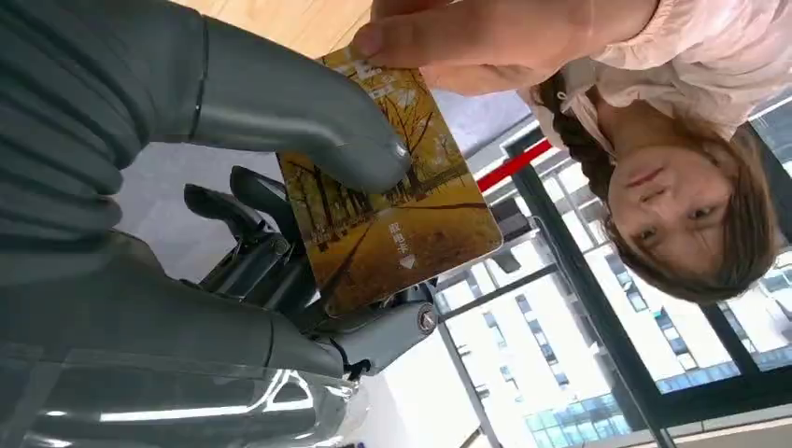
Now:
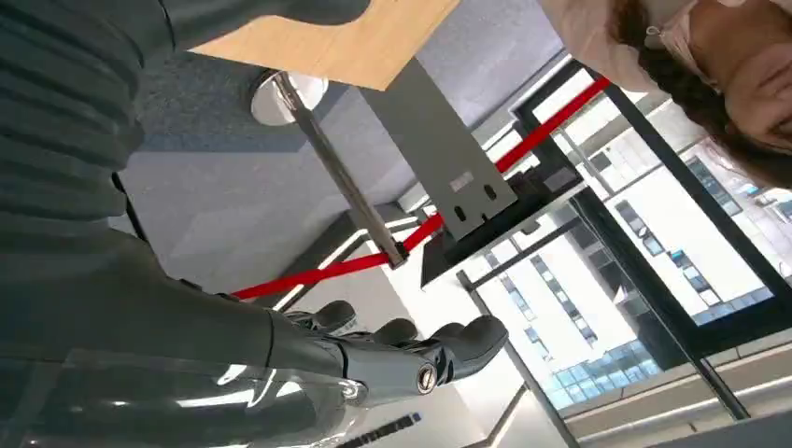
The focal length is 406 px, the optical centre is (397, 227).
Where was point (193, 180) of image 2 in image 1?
[153, 167]
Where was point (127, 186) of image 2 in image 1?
hidden
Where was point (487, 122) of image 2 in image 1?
[480, 153]
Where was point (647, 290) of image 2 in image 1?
[614, 348]
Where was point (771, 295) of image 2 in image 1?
[739, 373]
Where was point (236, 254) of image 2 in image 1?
[199, 249]
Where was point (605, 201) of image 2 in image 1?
[588, 251]
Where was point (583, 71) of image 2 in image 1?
hidden
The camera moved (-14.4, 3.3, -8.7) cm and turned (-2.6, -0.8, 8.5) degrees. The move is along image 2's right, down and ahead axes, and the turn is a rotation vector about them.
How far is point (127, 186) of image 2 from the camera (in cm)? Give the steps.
Same point in image 1: hidden, so can't triangulate
Depth by eye ≈ 169.1 cm
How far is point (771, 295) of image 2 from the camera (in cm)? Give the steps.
Same point in image 1: (739, 373)
Lens distortion: small
Corrected for the turn = (739, 373) rotated by (2.6, 0.8, -8.5) degrees = (761, 302)
Disparity in x = 761 − 771 = -10 px
Pixels from centre = 761 − 397 = 364 px
Depth = (focal length × move right − pixels from centre × move ahead) ÷ disparity = (406 × (-14.4) − 364 × (-8.7)) ÷ (-10) = (-5846.4 − (-3166.8)) ÷ (-10) = -2679.6 ÷ (-10) = 268.0 cm
